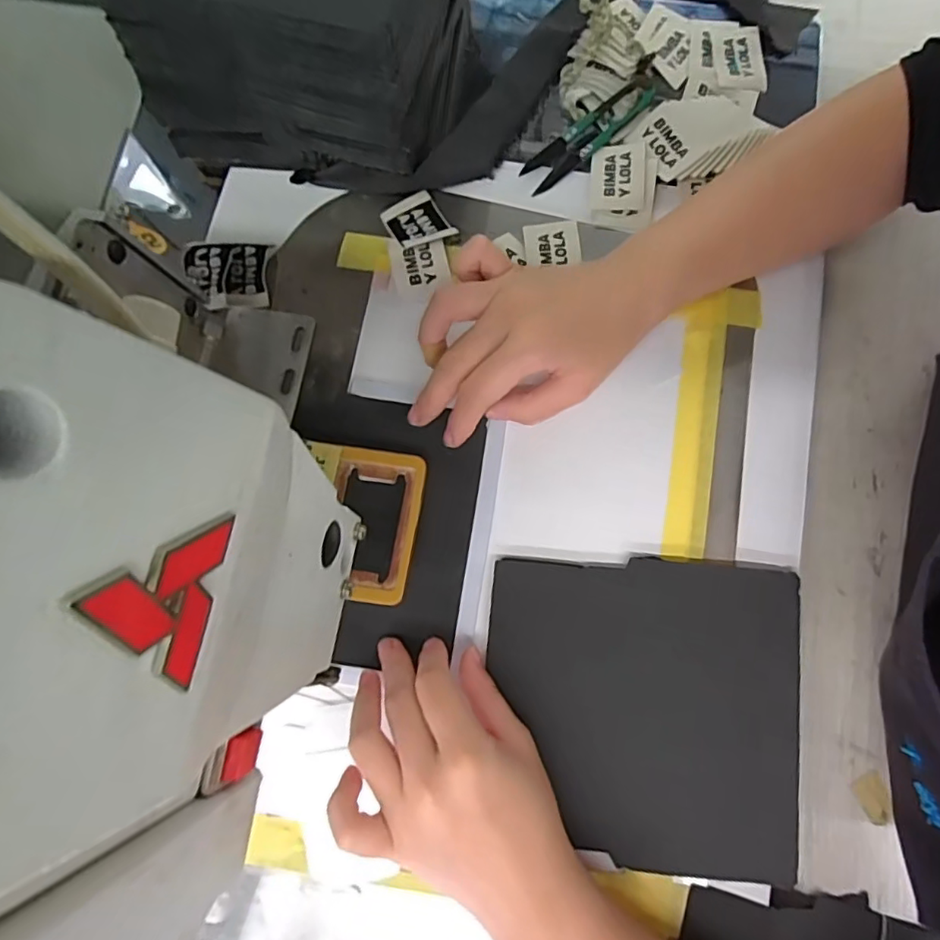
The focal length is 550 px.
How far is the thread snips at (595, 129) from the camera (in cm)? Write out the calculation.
Opposite edges: (534, 191), (666, 83)
Actual span ≈ 11.1 cm
Span in the image = sqrt((666 - 534)^2 + (191 - 83)^2) = 171 px
Distance = focal length * actual span / span in the image = 550 * 11.1 / 171 = 35.7 cm
